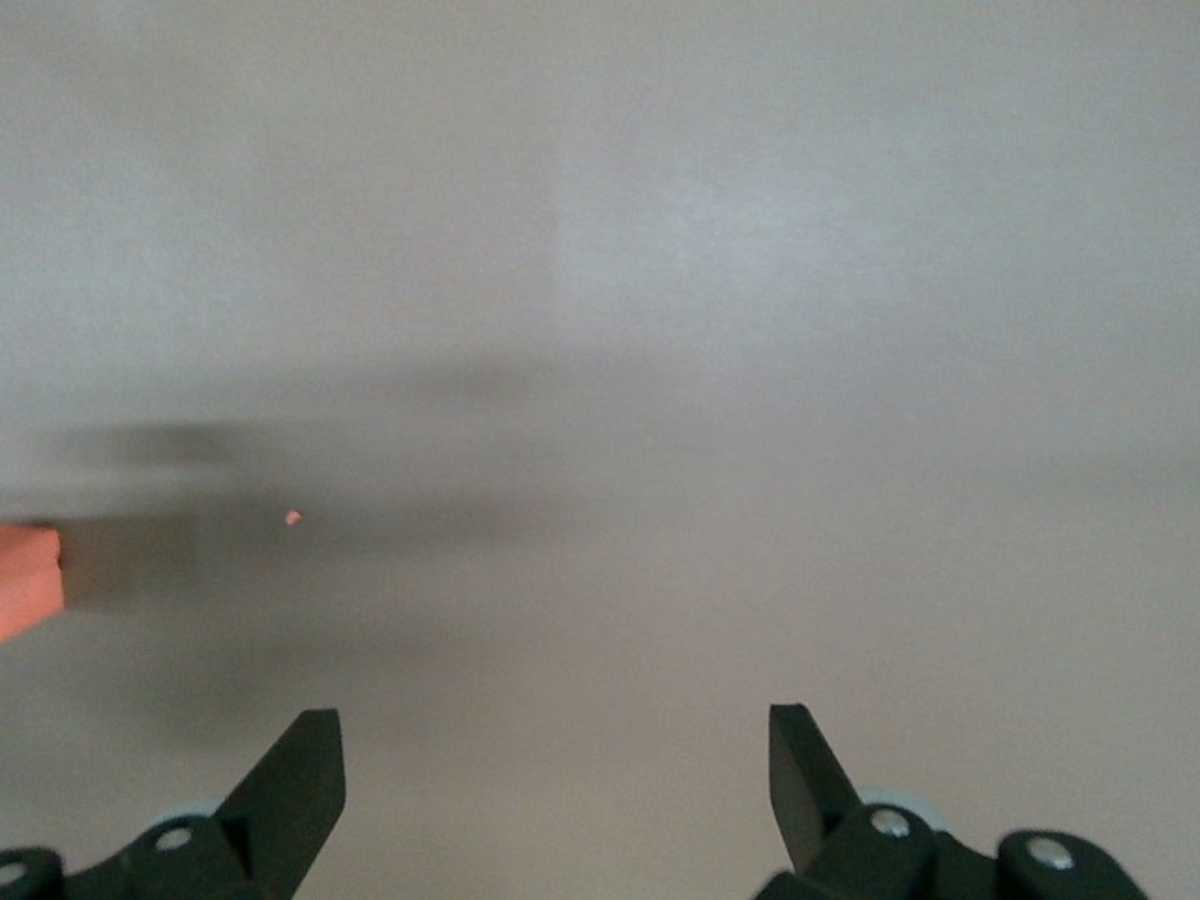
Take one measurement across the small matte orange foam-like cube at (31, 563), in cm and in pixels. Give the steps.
True span ≈ 7.3 cm
Edges: (31, 527), (31, 627)
Span in pixels = 627 − 527 = 100 px
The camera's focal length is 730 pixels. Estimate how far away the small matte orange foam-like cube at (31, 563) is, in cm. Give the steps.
Depth = focal length × true span ÷ span in pixels = 730 × 7.3 ÷ 100 = 53.3 cm
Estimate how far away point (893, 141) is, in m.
0.478
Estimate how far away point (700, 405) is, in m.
0.518
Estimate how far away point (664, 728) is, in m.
0.572
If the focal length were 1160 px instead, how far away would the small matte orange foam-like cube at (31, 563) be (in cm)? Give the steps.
Depth = focal length × true span ÷ span in pixels = 1160 × 7.3 ÷ 100 = 84.7 cm
